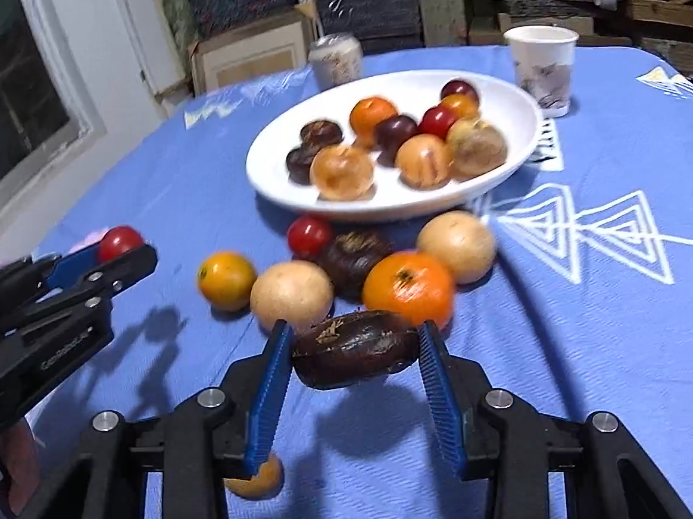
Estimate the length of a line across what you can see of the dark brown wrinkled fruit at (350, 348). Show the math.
Physical size ≈ 3.9 cm
Endpoints: (293, 364), (416, 332)
Size in pixels = √((416 − 293)² + (364 − 332)²) = 127 px
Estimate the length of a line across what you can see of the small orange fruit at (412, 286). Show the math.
Physical size ≈ 4.2 cm
Endpoints: (370, 271), (453, 302)
Size in pixels = √((453 − 370)² + (302 − 271)²) = 89 px
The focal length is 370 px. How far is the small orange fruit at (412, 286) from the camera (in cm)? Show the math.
Distance = focal length × physical size / size in pixels = 370 × 4.2 / 89 = 17.5 cm
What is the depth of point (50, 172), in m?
0.981
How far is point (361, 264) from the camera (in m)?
0.199
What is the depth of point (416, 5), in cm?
112.9
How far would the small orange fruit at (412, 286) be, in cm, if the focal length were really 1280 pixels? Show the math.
Distance = focal length × physical size / size in pixels = 1280 × 4.2 / 89 = 60.4 cm
